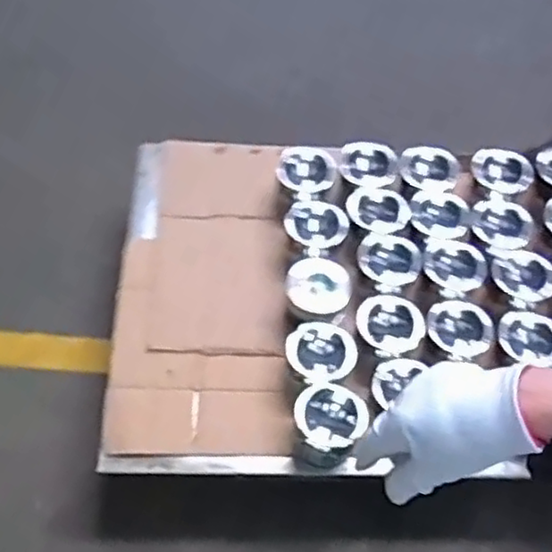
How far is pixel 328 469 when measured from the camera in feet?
3.771

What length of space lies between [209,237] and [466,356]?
1.834 feet

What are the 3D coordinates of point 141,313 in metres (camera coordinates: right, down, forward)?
(-0.252, 0.072, 1.285)

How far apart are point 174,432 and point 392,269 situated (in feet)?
1.683

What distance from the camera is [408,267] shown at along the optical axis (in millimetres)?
1307

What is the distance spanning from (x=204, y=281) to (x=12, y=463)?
48.7cm

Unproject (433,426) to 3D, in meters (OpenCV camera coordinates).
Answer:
(0.110, 0.105, 0.470)

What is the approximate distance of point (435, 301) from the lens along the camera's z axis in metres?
1.305

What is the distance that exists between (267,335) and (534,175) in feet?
2.151

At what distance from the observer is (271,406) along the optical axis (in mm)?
1224

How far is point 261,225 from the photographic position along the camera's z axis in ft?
4.595

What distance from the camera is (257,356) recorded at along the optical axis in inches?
50.19

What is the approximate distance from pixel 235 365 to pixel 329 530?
0.366 meters

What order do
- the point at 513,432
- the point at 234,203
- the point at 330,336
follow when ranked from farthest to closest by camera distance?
the point at 234,203
the point at 330,336
the point at 513,432

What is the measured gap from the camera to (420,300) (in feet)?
4.280

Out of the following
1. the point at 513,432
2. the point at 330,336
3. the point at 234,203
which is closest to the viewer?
the point at 513,432

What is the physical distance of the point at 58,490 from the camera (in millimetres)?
1257

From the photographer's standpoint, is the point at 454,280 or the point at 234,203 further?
the point at 234,203

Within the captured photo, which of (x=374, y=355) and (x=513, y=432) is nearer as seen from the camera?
(x=513, y=432)

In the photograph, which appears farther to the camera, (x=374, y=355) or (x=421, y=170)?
(x=421, y=170)

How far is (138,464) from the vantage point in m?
1.151

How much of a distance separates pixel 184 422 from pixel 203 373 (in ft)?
0.322

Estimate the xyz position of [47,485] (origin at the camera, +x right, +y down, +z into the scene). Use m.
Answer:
(-0.421, 0.387, 1.256)
